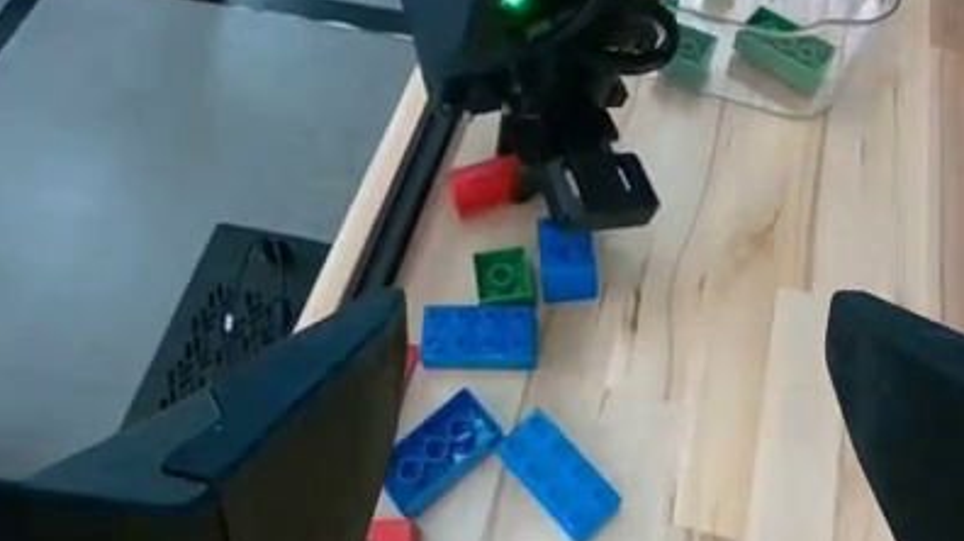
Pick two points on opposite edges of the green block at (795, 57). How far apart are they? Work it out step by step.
True span ≈ 6.1 cm
Edges: (744, 32), (824, 72)
Apparent span = √((824 − 744)² + (72 − 32)²) = 89 px
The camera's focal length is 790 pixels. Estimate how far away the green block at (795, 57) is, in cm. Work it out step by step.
Depth = focal length × true span / apparent span = 790 × 6.1 / 89 = 54.1 cm
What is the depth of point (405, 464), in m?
0.404
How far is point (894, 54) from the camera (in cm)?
57.1
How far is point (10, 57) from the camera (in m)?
1.696
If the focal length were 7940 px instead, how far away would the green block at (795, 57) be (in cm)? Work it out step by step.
Depth = focal length × true span / apparent span = 7940 × 6.1 / 89 = 544.2 cm
